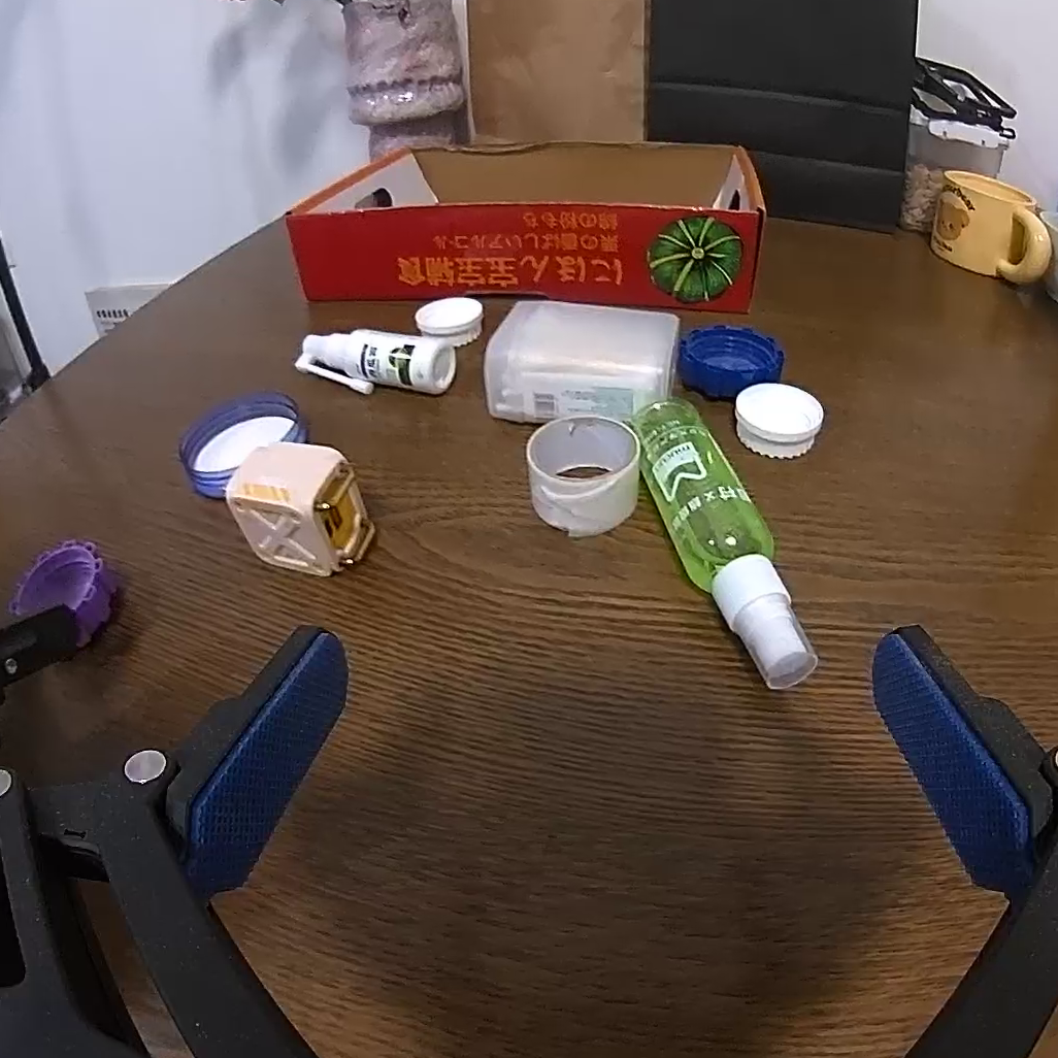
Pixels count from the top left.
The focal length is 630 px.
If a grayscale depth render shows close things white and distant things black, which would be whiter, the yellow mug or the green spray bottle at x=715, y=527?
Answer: The green spray bottle.
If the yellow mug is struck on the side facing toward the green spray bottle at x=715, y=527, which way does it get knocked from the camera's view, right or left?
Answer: Right.
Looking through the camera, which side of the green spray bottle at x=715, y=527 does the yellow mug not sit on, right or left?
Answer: Left.
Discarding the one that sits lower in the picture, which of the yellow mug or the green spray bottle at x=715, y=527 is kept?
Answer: The yellow mug.
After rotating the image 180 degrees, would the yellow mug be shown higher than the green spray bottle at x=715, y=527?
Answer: No.
